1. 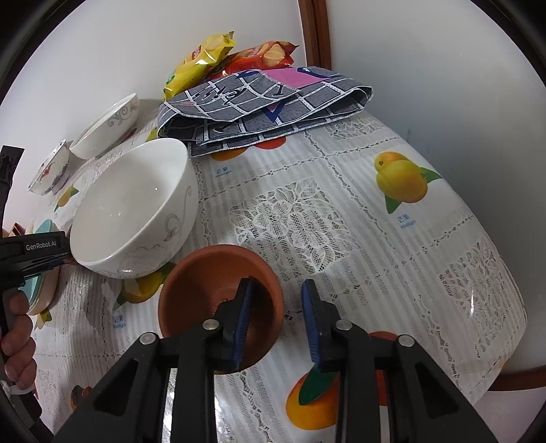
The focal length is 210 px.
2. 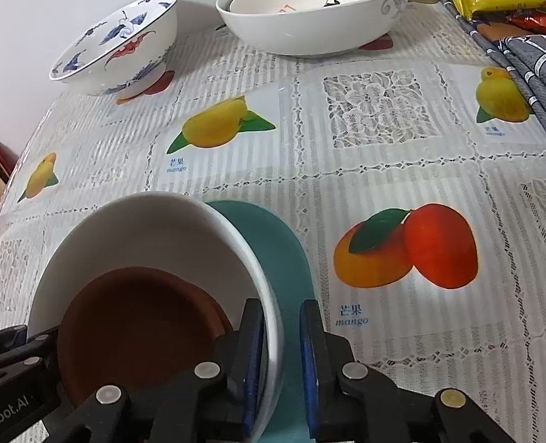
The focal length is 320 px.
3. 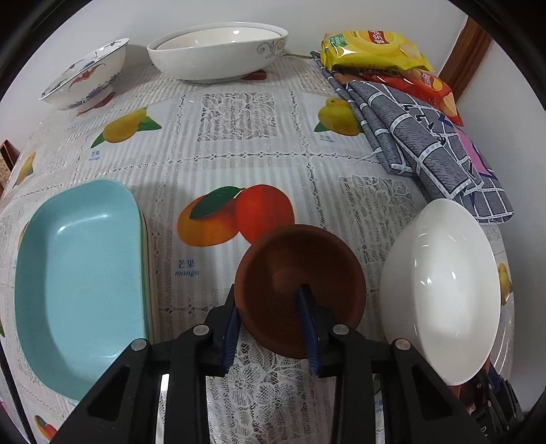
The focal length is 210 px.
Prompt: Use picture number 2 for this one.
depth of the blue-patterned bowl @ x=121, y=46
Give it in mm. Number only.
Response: 250

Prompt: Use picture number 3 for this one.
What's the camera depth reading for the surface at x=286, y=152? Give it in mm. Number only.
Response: 174

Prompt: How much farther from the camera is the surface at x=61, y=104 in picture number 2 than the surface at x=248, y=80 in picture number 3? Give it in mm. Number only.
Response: 187

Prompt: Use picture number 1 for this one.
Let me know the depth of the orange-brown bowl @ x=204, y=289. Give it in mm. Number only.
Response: 120

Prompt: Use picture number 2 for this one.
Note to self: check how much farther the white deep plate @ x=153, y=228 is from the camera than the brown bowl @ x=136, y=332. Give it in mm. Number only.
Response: 22

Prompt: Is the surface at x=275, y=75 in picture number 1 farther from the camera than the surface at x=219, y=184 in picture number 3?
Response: yes

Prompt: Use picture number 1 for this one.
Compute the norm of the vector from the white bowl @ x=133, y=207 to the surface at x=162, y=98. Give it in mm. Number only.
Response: 423

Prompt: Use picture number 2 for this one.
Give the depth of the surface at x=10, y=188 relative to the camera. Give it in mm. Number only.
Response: 333

